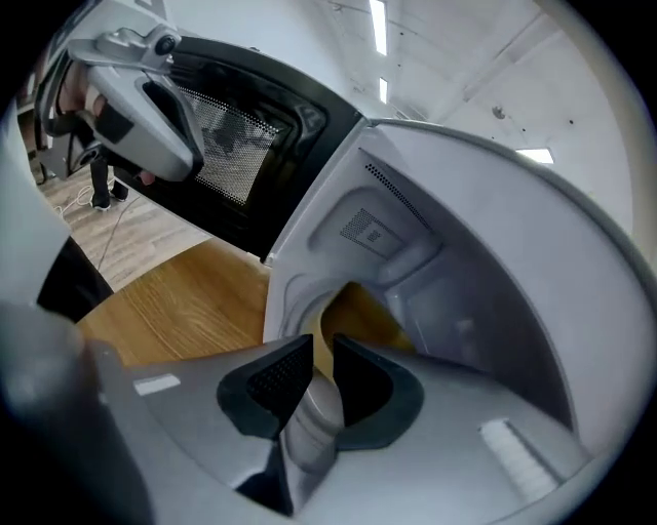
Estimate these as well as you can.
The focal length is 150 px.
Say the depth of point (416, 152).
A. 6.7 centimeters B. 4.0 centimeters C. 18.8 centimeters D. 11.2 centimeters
A. 6.7 centimeters
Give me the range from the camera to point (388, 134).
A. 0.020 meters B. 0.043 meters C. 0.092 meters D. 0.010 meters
C. 0.092 meters
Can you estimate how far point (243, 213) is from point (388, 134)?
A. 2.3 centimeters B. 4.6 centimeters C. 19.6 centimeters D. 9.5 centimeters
C. 19.6 centimeters
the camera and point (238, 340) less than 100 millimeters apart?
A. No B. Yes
A. No
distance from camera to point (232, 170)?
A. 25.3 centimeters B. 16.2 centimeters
B. 16.2 centimeters
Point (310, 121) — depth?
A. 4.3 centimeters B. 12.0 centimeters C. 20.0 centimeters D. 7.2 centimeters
B. 12.0 centimeters
